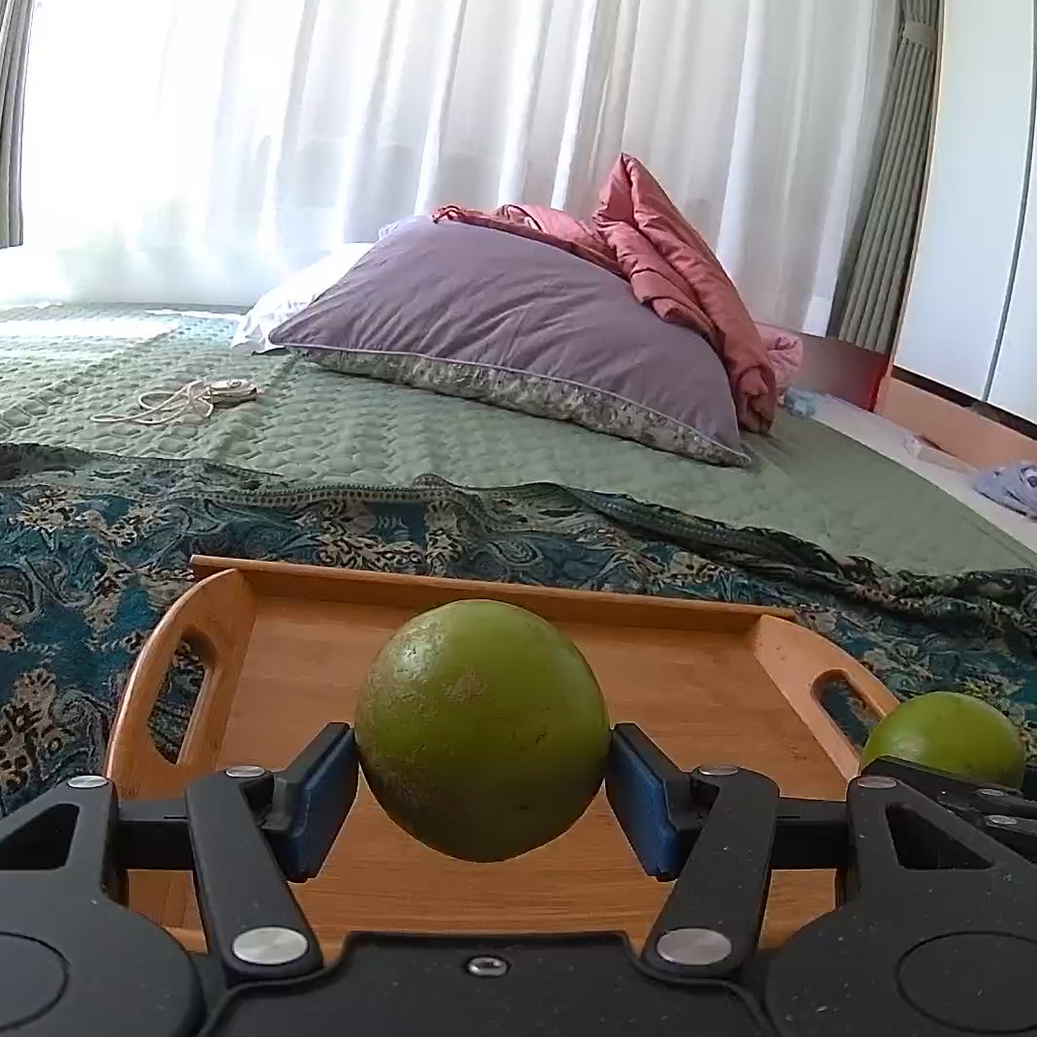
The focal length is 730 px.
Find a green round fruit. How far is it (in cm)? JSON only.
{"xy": [481, 718], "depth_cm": 12.8}
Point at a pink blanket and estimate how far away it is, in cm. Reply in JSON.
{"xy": [637, 233], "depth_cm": 111.5}
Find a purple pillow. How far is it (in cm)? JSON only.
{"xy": [449, 307], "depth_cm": 95.9}
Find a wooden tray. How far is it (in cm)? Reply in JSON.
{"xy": [718, 684], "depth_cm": 39.1}
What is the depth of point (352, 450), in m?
0.683
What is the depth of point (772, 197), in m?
1.525
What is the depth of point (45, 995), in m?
0.046
